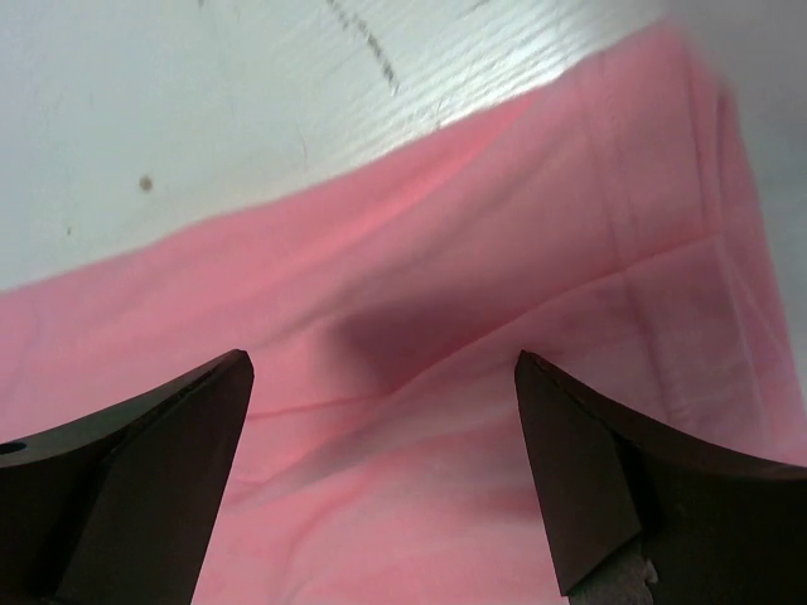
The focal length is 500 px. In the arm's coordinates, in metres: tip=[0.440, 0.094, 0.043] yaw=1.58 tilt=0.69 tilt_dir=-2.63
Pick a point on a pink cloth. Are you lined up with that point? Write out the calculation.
Pink cloth: at (578, 226)
Spot straight below the gripper: (416, 335)
Offset right in the image ~ 0.050 m
Offset up in the image ~ 0.042 m
Image right, in the arm's axes = (cos(yaw), sin(yaw)) = (cos(1.58), sin(1.58)) = (-0.009, 1.000)
Image up, in the arm's axes = (-sin(yaw), cos(yaw)) = (-1.000, -0.009)
Move = offset right * image right + offset up * image up = 0.050 * (-0.009, 1.000) + 0.042 * (-1.000, -0.009) = (-0.042, 0.050) m
Target = tip + move = (0.440, 0.094) + (-0.042, 0.050) = (0.398, 0.144) m
Distance to move = sqrt((-0.042)**2 + 0.050**2) = 0.065 m
Lined up (within 0.02 m)? 0.065 >= 0.02, so no
